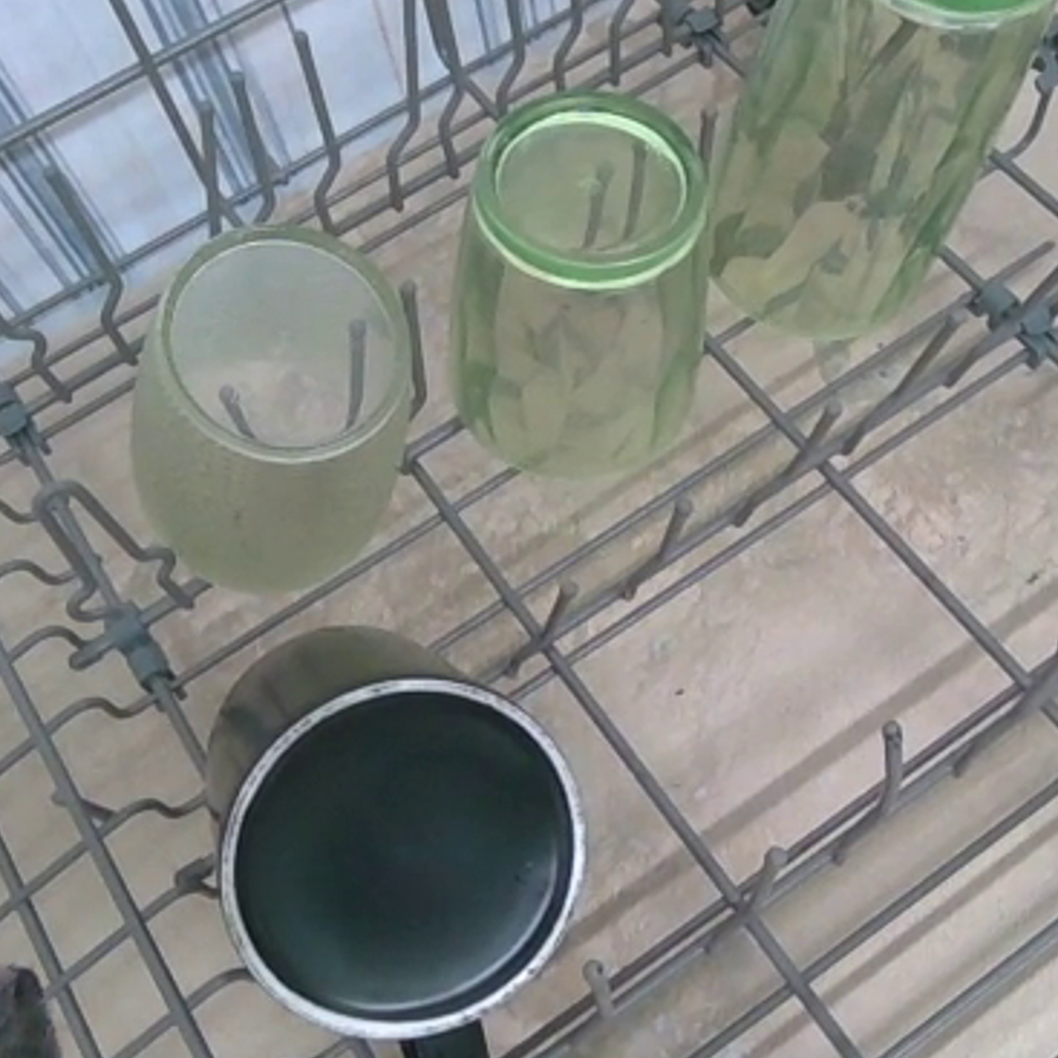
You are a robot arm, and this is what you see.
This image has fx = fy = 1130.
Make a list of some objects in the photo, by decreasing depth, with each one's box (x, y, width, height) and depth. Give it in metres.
1. green drinking glass: [453, 95, 253, 381]; 0.288 m
2. green drinking glass: [133, 225, 279, 369]; 0.255 m

